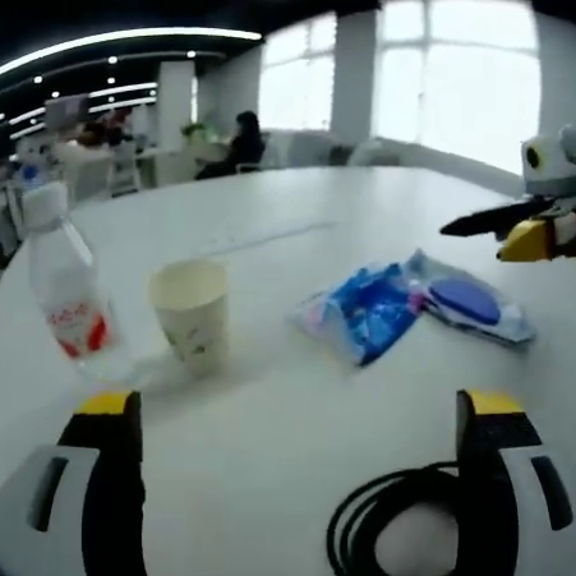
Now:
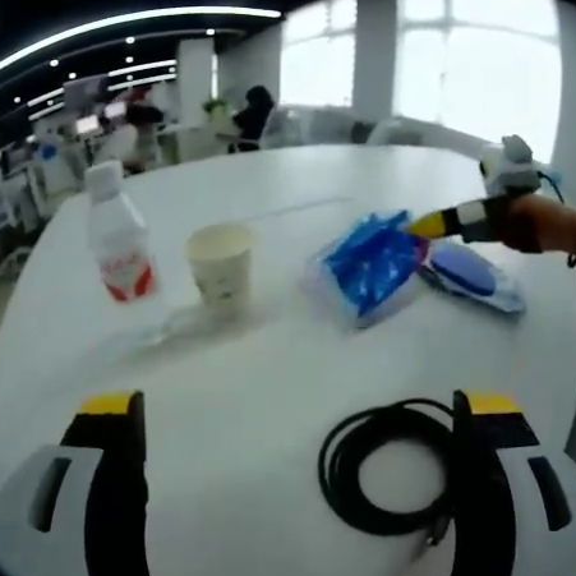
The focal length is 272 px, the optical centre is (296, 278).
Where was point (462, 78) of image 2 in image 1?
[441, 96]
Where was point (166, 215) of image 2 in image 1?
[137, 244]
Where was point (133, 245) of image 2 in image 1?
[83, 289]
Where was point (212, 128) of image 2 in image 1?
[191, 152]
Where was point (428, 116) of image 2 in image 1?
[407, 137]
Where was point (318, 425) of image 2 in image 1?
[321, 502]
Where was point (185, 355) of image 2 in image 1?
[156, 418]
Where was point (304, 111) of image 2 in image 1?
[283, 135]
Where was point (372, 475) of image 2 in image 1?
[388, 549]
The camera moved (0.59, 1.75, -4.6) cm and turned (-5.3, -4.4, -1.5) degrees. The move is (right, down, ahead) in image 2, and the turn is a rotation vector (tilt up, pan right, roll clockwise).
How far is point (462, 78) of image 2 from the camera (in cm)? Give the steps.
In image 1: (441, 96)
Lens distortion: too large to triangulate
Depth ≈ 159.1 cm
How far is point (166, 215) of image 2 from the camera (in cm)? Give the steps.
In image 1: (137, 244)
Lens distortion: too large to triangulate
Depth ≈ 49.5 cm
